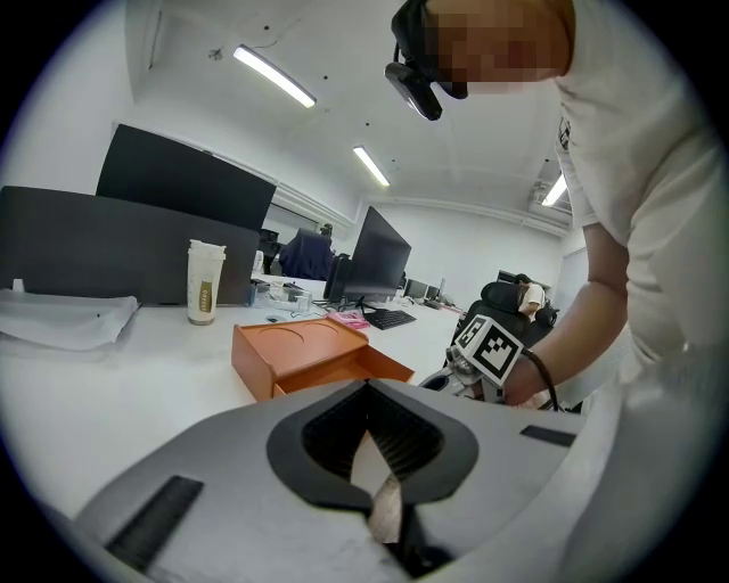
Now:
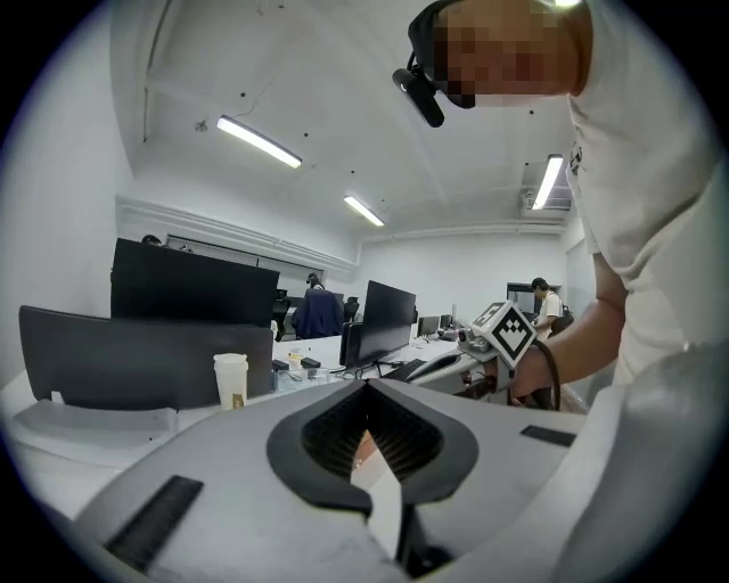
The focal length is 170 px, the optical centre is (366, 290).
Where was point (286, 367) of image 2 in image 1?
[266, 285]
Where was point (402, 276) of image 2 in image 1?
hidden
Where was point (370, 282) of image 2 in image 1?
[371, 208]
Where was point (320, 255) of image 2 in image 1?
[318, 205]
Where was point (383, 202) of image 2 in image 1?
[393, 162]
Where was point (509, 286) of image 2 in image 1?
[501, 274]
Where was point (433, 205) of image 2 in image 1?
[444, 176]
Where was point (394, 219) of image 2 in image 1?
[401, 182]
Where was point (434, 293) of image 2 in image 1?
[427, 261]
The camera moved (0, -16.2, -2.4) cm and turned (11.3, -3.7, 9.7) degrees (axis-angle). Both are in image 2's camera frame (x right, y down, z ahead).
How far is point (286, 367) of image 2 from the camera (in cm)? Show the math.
In image 1: (266, 285)
Lens distortion: too large to triangulate
Depth by eye ≈ 67.8 cm
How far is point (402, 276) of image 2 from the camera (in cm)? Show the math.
In image 1: hidden, so can't triangulate
Depth by eye ≈ 426.9 cm
